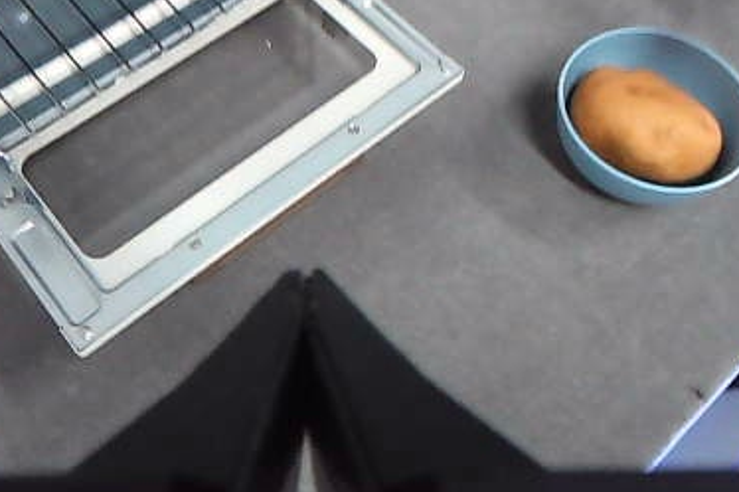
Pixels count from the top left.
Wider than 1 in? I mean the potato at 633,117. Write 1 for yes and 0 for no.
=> 1
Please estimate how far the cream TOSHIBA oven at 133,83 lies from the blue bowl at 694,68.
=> 14 in
